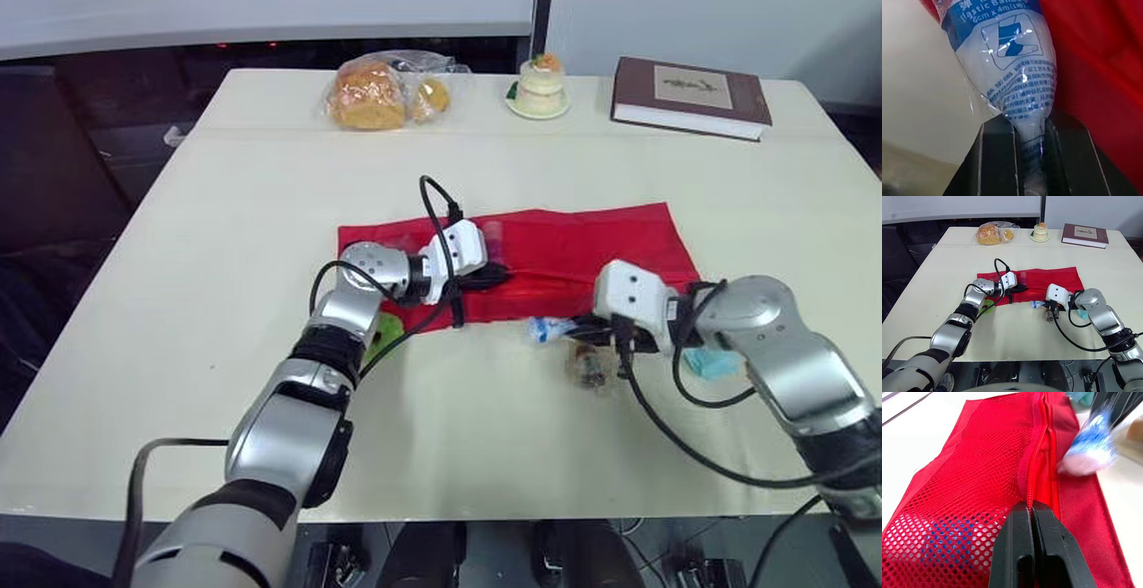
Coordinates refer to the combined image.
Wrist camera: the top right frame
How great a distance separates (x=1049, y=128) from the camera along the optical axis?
0.282 feet

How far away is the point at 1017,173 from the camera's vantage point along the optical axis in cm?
6.8

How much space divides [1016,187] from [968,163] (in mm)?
14

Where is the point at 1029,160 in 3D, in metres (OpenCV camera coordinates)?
(0.004, 0.016, 0.089)

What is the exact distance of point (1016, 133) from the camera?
84 mm

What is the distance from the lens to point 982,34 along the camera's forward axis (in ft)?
0.300

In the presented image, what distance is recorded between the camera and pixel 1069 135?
0.269 feet

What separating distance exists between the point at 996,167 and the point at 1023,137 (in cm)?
2.1

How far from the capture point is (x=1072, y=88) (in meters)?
0.103

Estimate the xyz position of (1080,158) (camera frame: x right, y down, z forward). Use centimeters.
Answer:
(1.4, 1.2, 7.3)

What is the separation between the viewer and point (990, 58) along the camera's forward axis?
0.091 meters

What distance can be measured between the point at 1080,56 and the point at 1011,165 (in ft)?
0.151

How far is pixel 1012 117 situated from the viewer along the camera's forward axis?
3.57 inches
